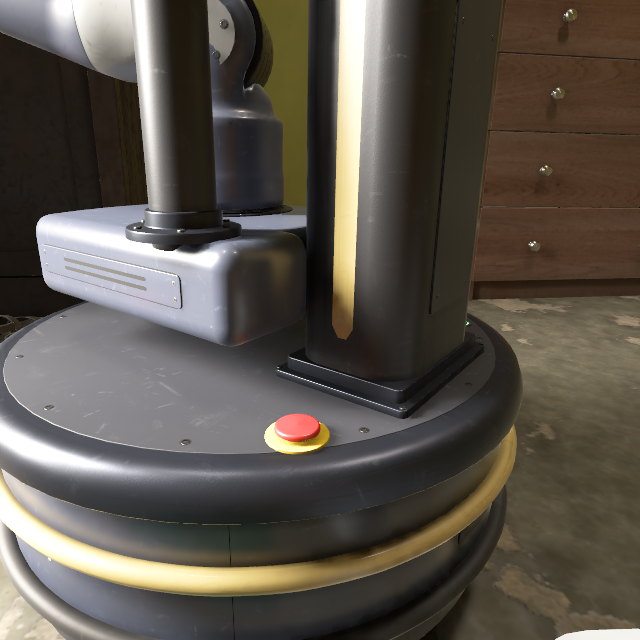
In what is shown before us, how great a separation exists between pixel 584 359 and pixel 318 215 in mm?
1021

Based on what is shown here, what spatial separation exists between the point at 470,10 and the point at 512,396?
0.312m

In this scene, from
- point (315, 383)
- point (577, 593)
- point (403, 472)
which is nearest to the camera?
point (403, 472)

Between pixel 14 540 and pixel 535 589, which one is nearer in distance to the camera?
pixel 14 540

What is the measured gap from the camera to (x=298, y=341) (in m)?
0.547

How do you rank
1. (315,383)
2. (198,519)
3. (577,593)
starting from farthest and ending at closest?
(577,593), (315,383), (198,519)

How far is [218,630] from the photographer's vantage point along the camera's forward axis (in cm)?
37.1

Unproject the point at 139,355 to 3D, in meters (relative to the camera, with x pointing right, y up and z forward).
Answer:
(-0.183, -0.036, 0.502)

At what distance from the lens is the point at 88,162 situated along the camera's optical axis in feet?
4.077

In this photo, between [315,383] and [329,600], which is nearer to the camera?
[329,600]

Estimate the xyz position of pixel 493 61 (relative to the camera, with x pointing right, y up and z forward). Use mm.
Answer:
(143, 213, 410)

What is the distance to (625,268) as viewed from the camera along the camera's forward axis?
168.0cm

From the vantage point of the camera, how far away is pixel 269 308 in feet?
1.268

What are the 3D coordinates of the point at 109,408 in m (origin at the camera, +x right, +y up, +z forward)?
(-0.169, -0.071, 0.398)

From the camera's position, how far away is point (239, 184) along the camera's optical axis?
0.511m

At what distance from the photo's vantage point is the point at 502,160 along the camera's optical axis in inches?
59.01

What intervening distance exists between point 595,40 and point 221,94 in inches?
55.91

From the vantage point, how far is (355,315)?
404mm

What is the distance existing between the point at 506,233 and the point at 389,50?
1358 mm

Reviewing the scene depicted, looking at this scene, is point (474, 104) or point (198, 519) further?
point (474, 104)

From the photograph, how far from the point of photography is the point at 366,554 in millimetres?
362

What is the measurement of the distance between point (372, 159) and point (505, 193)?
4.321ft

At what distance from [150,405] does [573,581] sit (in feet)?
1.656
